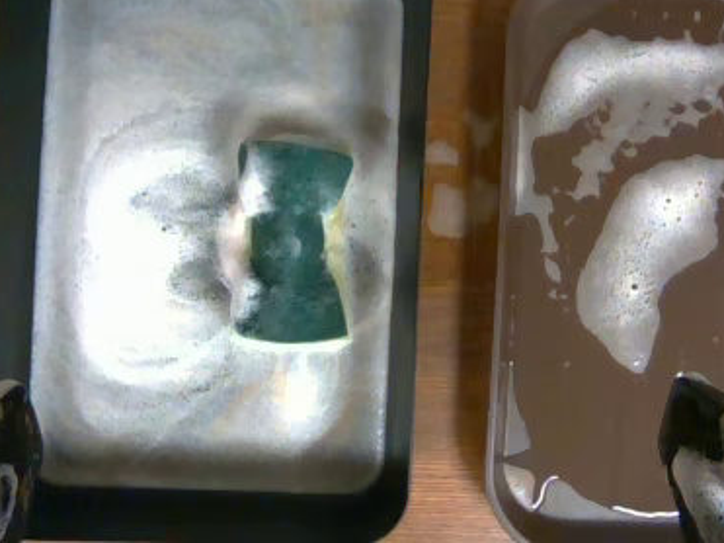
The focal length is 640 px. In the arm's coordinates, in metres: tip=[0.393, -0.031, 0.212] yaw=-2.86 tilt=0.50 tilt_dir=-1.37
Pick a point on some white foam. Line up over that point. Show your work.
White foam: at (658, 233)
Going straight down, the gripper lands at: (332, 284)
Error right in the image ≈ 0.167 m
Error up in the image ≈ 0.023 m
Image right, in the arm's axes = (cos(yaw), sin(yaw)) = (cos(-2.86), sin(-2.86)) = (-0.961, -0.278)
Image up, in the arm's axes = (-sin(yaw), cos(yaw)) = (0.278, -0.961)
Move = error right × image right + error up × image up = 0.167 × (-0.961, -0.278) + 0.023 × (0.278, -0.961) = (-0.154, -0.069) m
New position = tip + move = (0.393, -0.031) + (-0.154, -0.069) = (0.239, -0.100) m
Distance to move = √((-0.154)² + (-0.069)²) = 0.169 m
Lined up before the move (within 0.02 m)? 0.169 ≥ 0.02, so no
